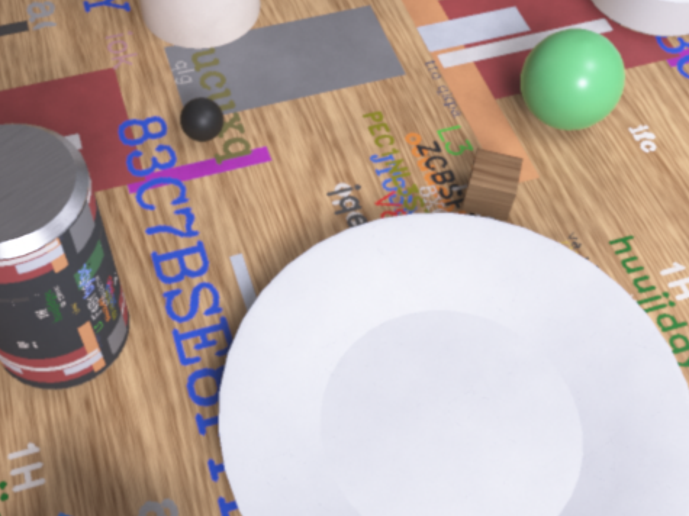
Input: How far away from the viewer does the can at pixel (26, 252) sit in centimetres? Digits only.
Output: 33.0
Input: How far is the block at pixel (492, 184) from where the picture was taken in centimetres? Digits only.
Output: 47.7
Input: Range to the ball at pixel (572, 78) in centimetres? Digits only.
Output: 49.0
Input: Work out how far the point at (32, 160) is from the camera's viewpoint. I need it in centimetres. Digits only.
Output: 34.8
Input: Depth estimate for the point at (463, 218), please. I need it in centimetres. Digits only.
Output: 46.5
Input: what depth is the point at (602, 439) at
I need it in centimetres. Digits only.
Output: 42.2
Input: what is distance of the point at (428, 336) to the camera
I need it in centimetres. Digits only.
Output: 44.9
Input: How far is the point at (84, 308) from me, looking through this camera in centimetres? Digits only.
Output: 38.0
